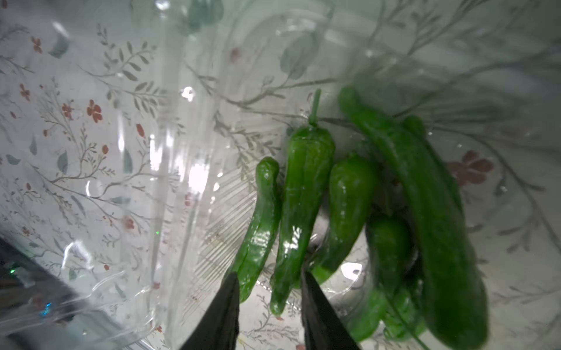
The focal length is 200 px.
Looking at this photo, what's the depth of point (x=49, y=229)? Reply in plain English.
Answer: The range from the camera to point (x=49, y=229) is 25.3 centimeters.
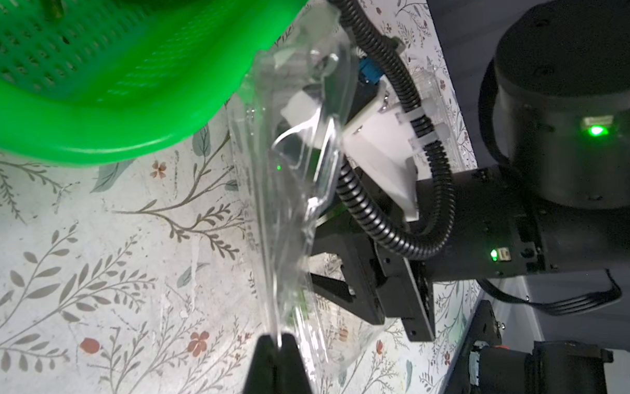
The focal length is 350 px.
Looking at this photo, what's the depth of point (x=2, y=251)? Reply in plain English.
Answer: The range from the camera to point (x=2, y=251) is 14.6 centimeters.
